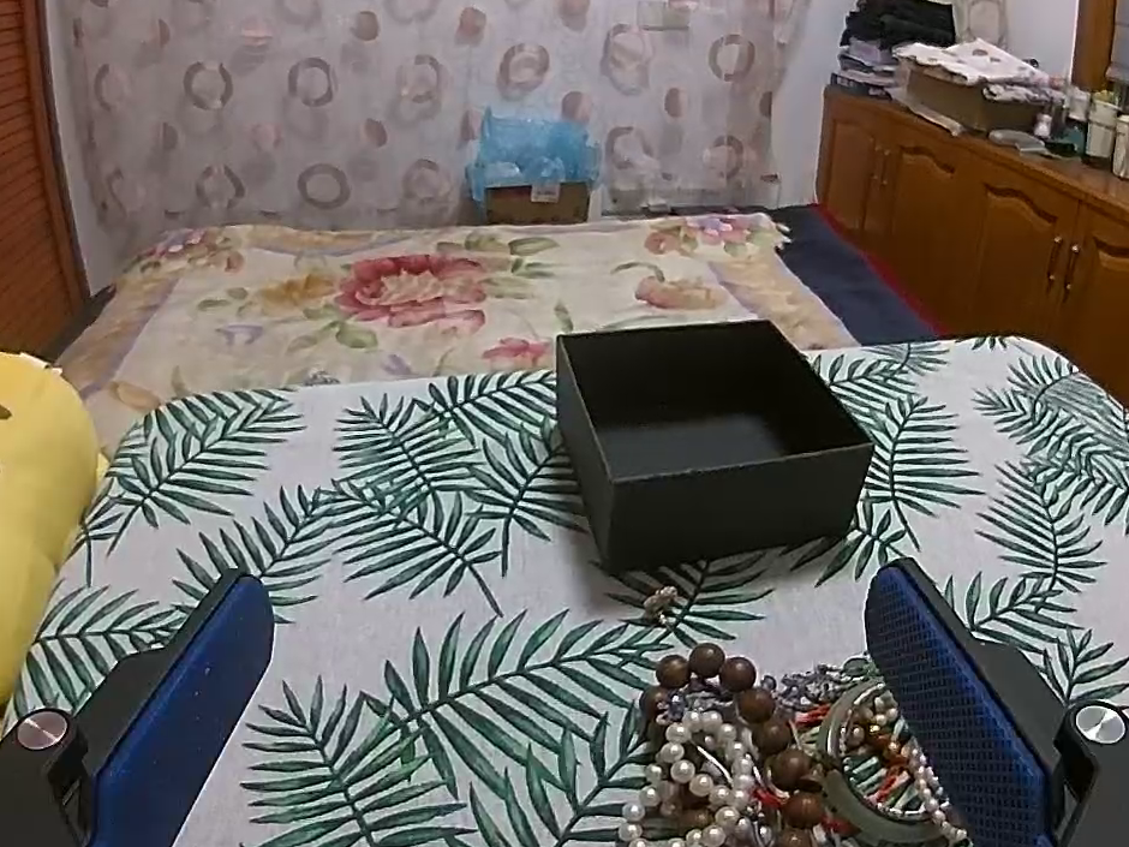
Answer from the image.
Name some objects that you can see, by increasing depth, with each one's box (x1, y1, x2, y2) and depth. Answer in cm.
black box: [556, 320, 871, 571]; 41.8 cm
wooden cabinet: [962, 167, 1081, 342]; 146.7 cm
cardboard box: [906, 65, 1039, 133]; 162.0 cm
wooden cabinet: [867, 124, 972, 332]; 186.2 cm
cardboard box: [482, 181, 590, 225]; 204.3 cm
blue plastic bag: [467, 113, 599, 204]; 212.3 cm
wooden cabinet: [818, 114, 880, 240]; 217.1 cm

